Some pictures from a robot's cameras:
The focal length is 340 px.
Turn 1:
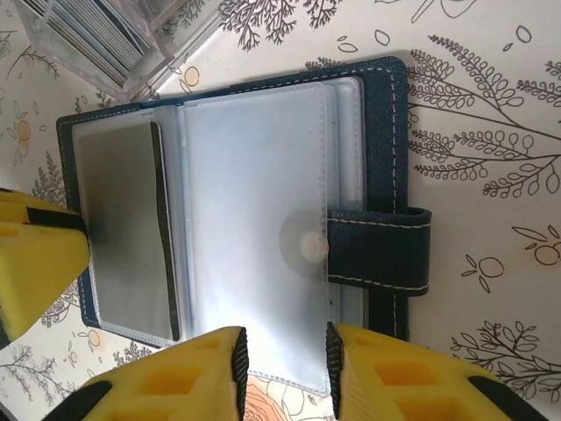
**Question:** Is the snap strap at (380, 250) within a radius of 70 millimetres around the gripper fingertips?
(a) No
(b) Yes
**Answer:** (b) Yes

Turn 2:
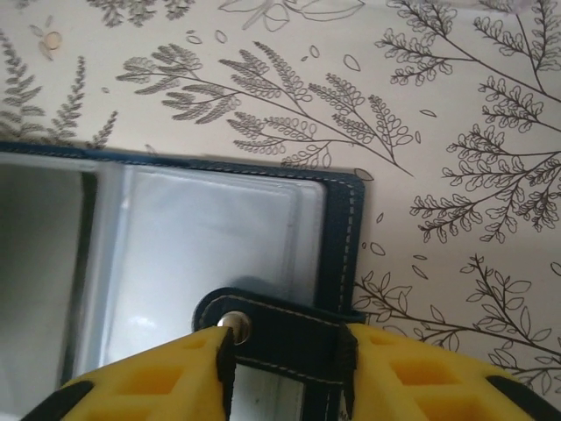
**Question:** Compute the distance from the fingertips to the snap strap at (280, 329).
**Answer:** 4 millimetres.

